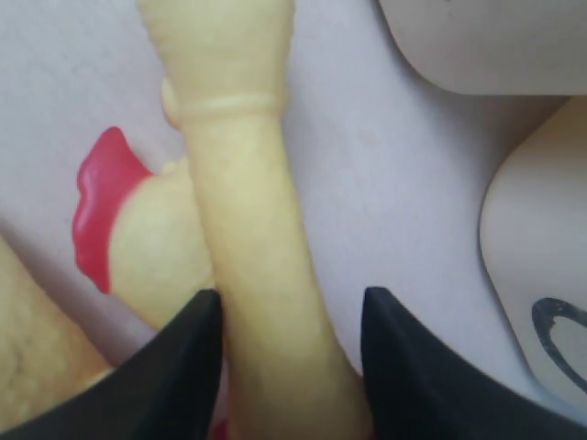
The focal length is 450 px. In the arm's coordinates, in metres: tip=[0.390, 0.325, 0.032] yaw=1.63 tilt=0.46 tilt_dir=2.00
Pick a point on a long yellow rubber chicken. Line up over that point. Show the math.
Long yellow rubber chicken: at (296, 389)
Where the gripper would land: (290, 321)
Error right in the image ≈ -0.006 m
Error up in the image ≈ -0.009 m
Image right, in the arm's axes = (cos(yaw), sin(yaw)) = (cos(1.63), sin(1.63)) = (-0.059, 0.998)
Image up, in the arm's axes = (-sin(yaw), cos(yaw)) = (-0.998, -0.059)
Move = error right · image right + error up · image up = -0.006 · (-0.059, 0.998) + (-0.009) · (-0.998, -0.059) = (0.009, -0.005) m
New position = tip + move = (0.390, 0.325) + (0.009, -0.005) = (0.399, 0.320) m
Distance to move = √(0.009² + (-0.005)²) = 0.010 m
Already lined up (within 0.02 m)? 0.010 < 0.02, so yes
